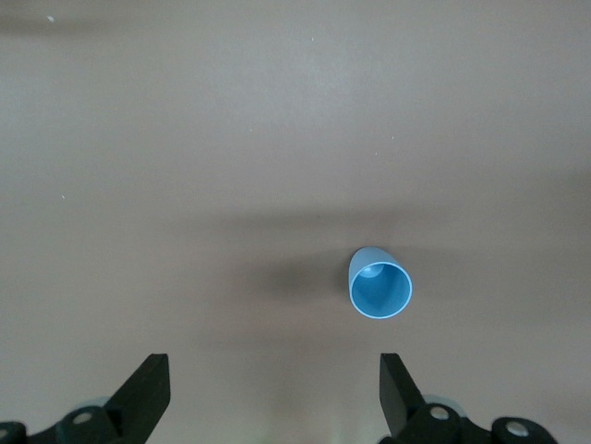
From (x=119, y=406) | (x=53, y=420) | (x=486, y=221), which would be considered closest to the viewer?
(x=119, y=406)

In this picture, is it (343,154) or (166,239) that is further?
(166,239)

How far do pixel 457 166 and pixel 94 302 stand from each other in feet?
1.977

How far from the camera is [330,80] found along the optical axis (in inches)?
19.00

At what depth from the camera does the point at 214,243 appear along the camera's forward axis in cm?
54.9

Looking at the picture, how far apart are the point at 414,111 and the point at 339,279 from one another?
267 mm

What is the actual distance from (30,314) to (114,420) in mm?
626

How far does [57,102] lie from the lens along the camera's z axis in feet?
1.649

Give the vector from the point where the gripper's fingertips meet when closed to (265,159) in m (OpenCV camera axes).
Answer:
(-0.037, -0.157, 0.349)

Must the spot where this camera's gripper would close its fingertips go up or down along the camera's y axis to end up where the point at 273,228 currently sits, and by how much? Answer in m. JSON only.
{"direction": "up", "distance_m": 0.059}

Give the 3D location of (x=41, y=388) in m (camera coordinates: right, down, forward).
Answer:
(-0.456, 0.287, 0.630)

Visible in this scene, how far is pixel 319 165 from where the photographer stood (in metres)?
0.513

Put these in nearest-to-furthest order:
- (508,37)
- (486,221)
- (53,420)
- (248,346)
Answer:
(508,37) → (486,221) → (248,346) → (53,420)

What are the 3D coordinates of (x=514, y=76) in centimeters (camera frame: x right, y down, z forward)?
(28.9, -19.9, 47.3)

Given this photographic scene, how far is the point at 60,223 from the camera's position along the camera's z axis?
0.549 m

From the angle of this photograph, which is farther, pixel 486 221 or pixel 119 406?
pixel 486 221

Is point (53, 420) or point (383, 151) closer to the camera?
point (383, 151)

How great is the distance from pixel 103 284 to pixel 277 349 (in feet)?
0.985

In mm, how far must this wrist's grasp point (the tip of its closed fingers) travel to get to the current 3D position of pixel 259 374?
484

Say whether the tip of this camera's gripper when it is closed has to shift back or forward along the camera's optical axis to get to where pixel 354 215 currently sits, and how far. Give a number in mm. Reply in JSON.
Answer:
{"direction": "forward", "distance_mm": 366}

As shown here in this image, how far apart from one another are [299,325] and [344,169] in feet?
0.847

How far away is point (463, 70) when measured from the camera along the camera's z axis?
0.473m

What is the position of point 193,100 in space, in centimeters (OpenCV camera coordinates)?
(-14.6, -17.4, 49.6)

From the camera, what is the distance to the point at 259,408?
624mm

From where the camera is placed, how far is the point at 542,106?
481 millimetres

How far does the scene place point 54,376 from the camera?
623mm

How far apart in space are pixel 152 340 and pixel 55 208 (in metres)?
0.259
